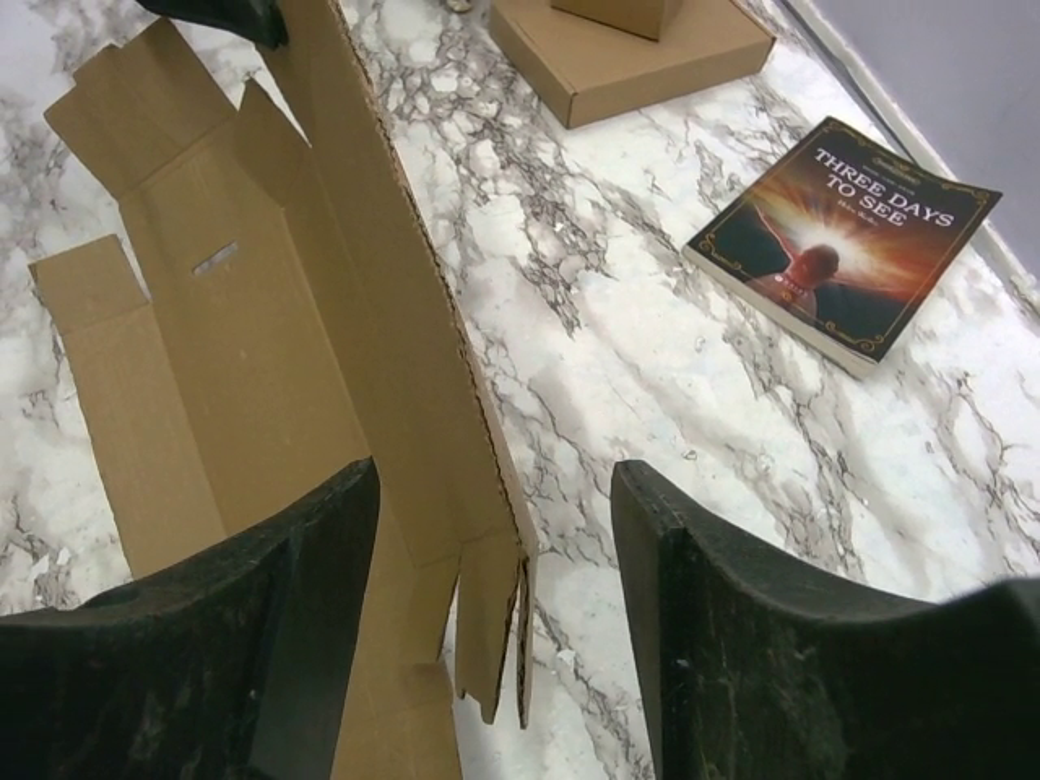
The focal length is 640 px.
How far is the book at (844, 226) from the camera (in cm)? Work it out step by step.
True span ≈ 14.5 cm
Edges: (767, 170), (931, 290)
Span in pixels = sqrt((931 - 767)^2 + (290 - 170)^2) = 203 px
Distance = focal length * true span / span in pixels = 640 * 14.5 / 203 = 45.7 cm
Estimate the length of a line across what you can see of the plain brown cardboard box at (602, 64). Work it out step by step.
True span ≈ 21.6 cm
Edges: (514, 64), (762, 64)
Span in pixels = 762 - 514 = 248 px
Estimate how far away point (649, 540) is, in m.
0.109
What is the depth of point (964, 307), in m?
0.446
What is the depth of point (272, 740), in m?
0.083
